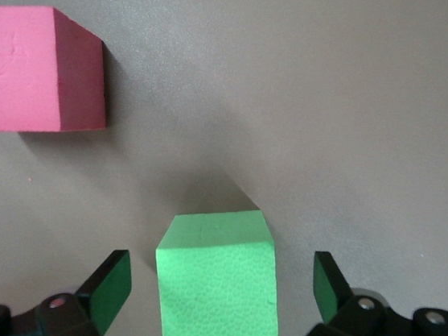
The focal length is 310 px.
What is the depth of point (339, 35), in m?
0.21
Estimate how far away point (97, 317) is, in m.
0.12
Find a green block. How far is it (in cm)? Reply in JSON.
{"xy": [215, 256], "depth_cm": 15.7}
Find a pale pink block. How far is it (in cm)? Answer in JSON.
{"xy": [41, 60], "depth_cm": 14.9}
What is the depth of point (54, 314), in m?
0.10
